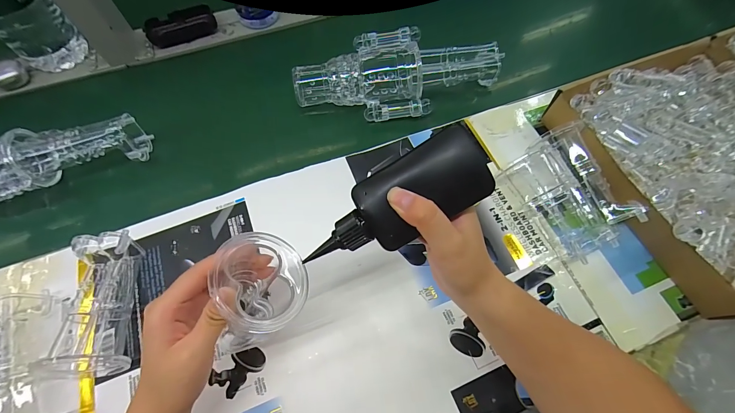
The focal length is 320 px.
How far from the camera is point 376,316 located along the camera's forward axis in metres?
0.340

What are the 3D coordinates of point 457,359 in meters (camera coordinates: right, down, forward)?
(0.092, 0.156, 0.326)

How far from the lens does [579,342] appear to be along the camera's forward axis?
0.850 feet

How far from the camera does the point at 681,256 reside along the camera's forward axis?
0.336 m

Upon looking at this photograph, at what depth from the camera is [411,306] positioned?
34.8 cm

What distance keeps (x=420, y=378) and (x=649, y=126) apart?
0.433m

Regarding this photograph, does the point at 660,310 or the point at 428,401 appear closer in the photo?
the point at 428,401

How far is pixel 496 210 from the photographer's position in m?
0.403

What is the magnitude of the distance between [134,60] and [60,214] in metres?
0.263

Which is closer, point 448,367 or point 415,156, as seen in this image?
point 415,156

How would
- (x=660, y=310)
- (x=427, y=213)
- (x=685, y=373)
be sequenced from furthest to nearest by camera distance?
(x=685, y=373)
(x=660, y=310)
(x=427, y=213)

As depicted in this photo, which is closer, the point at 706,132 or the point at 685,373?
the point at 706,132

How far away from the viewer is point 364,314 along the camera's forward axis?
1.111 feet

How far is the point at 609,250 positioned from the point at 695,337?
0.323 metres

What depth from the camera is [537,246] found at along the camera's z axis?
38.3cm

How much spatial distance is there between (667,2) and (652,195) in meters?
0.634

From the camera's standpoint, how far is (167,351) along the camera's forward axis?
22.1cm

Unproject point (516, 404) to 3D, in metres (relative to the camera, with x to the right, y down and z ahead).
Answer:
(0.145, 0.194, 0.310)

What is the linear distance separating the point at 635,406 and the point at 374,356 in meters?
0.219

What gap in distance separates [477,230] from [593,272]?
0.225m

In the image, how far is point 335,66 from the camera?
43.4cm

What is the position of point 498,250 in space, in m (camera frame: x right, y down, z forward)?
(0.156, 0.053, 0.378)

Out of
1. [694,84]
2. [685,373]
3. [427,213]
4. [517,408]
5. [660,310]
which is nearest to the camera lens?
[427,213]
